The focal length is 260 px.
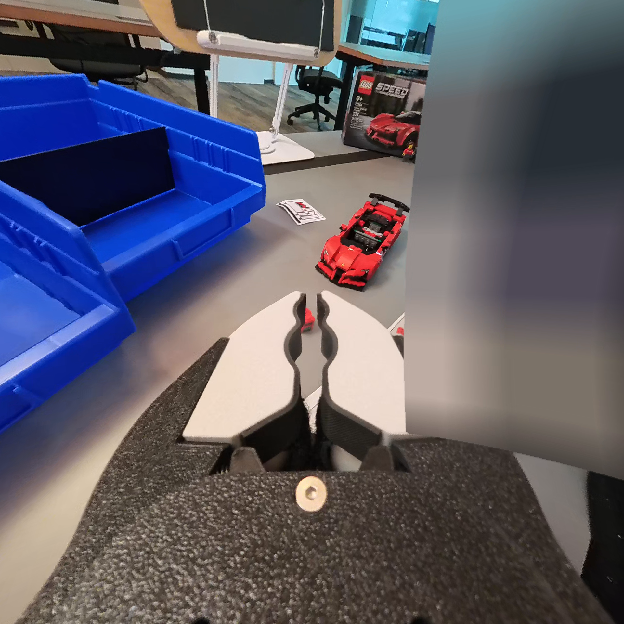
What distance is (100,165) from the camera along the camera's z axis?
11.05 inches

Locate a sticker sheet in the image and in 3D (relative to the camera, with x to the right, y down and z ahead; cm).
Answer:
(300, 212), at (-1.7, -15.2, 39.8)

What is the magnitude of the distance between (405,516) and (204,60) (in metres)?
1.972

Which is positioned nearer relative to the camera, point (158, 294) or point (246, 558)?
point (246, 558)

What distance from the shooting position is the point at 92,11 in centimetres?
110.8

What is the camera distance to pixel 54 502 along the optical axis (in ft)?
0.483

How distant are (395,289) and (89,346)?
0.291m

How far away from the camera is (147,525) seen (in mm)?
46

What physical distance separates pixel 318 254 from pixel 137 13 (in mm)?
1978

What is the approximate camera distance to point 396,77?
1.845 ft

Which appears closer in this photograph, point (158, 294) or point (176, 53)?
point (158, 294)

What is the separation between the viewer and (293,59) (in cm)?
45.2

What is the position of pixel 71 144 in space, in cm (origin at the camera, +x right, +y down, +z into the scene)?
(-32.6, -22.7, 35.5)

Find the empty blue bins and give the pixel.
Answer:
(158, 229)

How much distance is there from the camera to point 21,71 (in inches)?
105.11

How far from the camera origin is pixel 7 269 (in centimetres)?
24.0

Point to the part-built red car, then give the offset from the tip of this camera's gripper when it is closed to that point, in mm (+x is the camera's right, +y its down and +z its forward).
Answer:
[361, 246], offset (62, -72, 180)

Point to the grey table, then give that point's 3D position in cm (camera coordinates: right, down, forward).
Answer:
(209, 297), at (-10.3, -1.5, 26.4)

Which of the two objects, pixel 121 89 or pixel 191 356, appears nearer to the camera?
pixel 191 356

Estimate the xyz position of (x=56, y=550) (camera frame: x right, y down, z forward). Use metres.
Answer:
(-0.132, 0.123, 0.135)

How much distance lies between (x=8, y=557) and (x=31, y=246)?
176mm
